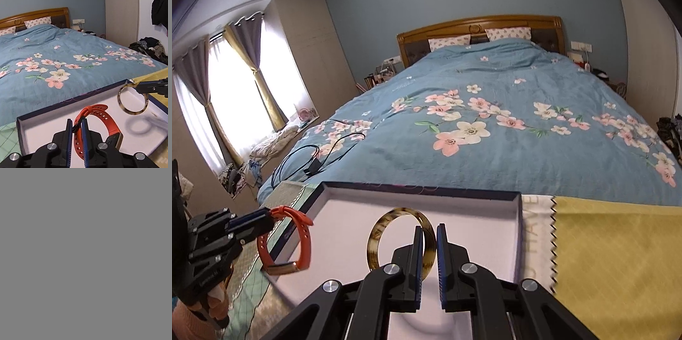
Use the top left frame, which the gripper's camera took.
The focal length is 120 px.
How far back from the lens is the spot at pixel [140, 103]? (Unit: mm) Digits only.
296
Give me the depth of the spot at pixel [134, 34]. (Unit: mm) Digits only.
1930
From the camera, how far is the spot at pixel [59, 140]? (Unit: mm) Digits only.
84
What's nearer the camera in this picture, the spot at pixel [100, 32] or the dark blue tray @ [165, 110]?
dark blue tray @ [165, 110]
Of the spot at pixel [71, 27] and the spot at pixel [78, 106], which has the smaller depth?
spot at pixel [78, 106]
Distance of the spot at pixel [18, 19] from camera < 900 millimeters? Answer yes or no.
No.
